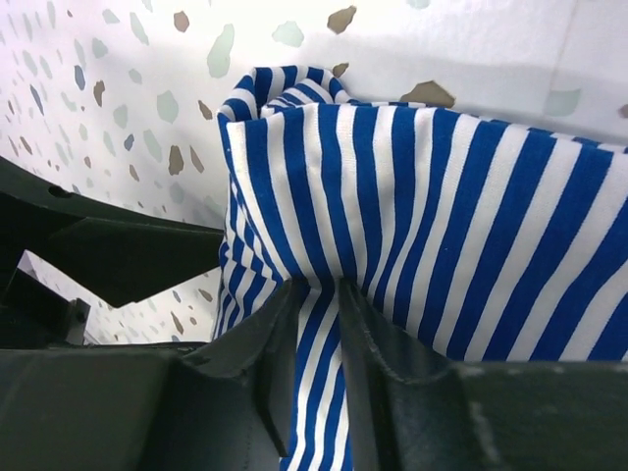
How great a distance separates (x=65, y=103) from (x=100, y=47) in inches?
3.17

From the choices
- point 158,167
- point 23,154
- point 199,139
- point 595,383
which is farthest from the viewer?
point 23,154

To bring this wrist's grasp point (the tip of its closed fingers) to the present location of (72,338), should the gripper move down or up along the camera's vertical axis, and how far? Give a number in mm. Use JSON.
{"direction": "down", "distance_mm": 27}

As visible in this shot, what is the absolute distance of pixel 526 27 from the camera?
0.087m

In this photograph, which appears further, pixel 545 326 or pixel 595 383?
pixel 545 326

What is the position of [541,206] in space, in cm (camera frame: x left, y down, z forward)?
(-5.1, -0.8, 9.0)

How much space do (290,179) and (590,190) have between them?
77mm

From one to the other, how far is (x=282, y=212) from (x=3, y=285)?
118 millimetres

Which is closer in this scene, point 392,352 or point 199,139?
point 392,352

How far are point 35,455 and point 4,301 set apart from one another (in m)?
0.172

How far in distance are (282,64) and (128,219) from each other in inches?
3.67

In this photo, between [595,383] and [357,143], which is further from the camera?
[357,143]

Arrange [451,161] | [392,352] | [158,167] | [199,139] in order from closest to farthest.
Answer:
[392,352], [451,161], [199,139], [158,167]

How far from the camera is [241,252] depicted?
158 millimetres

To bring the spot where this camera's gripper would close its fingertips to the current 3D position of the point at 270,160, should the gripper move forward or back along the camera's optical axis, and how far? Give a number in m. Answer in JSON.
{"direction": "back", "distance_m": 0.035}

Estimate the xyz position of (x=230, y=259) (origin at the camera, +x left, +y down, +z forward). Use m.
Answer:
(0.039, 0.008, 0.166)

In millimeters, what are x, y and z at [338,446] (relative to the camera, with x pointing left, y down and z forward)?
(-7, 83, 155)

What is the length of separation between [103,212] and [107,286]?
4.0 centimetres

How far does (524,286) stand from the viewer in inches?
3.89

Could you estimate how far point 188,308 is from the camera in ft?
0.867

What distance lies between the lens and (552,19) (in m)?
0.083

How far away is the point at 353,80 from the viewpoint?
0.119m

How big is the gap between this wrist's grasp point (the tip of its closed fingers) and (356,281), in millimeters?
20

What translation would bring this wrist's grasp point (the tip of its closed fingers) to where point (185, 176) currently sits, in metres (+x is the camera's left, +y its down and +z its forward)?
(0.069, -0.052, 0.051)

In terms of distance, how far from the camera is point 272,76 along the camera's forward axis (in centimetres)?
11.5

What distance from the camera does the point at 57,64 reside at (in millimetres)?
244

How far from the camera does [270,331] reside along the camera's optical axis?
0.300 ft
